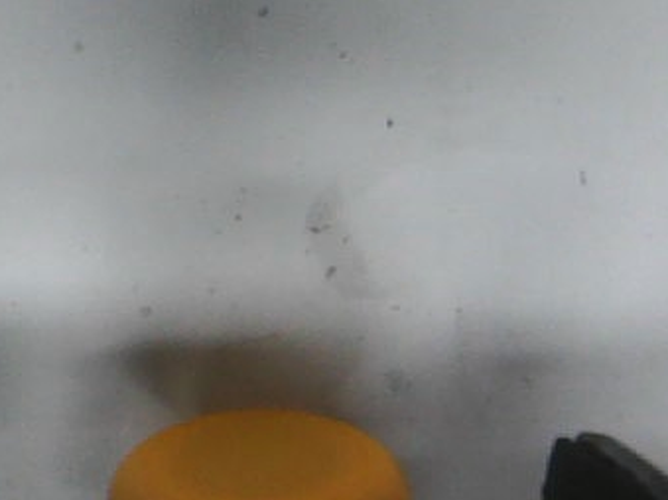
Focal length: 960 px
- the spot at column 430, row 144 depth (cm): 13.8
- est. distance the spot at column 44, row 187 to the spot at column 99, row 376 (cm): 2.8
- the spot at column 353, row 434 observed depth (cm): 13.3
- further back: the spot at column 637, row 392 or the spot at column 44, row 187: spot at column 637, row 392
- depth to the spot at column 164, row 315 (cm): 13.5
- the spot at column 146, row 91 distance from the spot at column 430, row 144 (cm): 4.0
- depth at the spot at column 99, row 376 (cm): 13.5
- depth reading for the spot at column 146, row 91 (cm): 13.0
